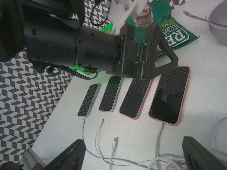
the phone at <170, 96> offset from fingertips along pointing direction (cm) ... 13.6
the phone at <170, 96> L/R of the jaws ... right
